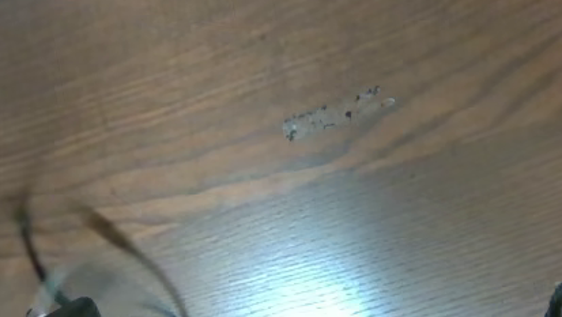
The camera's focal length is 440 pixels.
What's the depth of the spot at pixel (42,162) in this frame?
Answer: 36 cm.
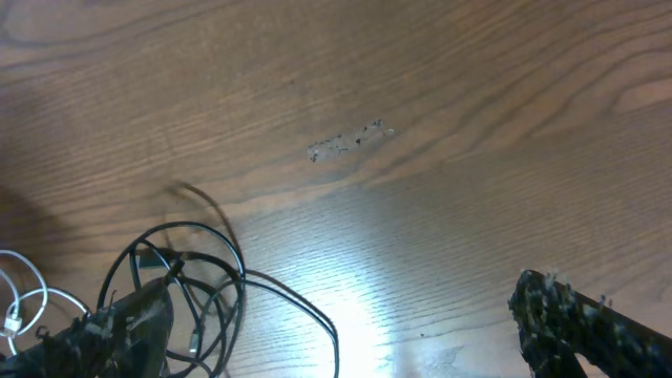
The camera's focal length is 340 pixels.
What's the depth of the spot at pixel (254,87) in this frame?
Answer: 31 cm.
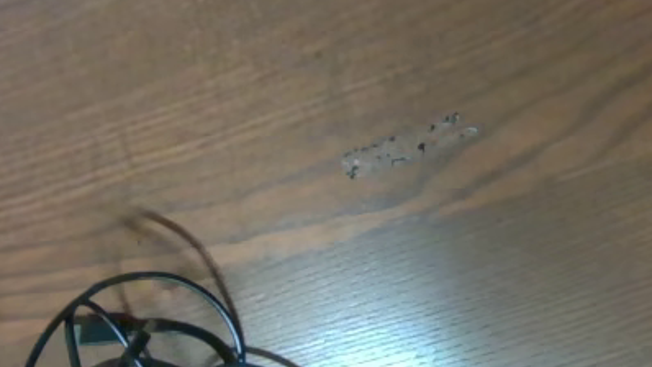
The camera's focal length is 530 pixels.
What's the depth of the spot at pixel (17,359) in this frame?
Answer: 38 cm.
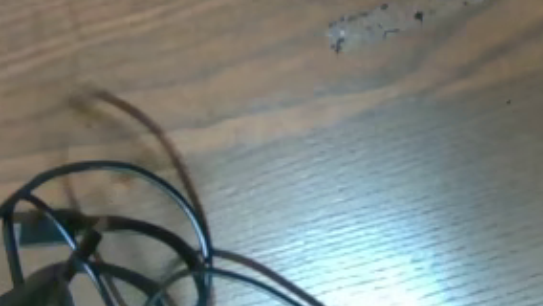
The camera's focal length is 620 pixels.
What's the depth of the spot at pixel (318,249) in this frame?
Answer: 34 cm.
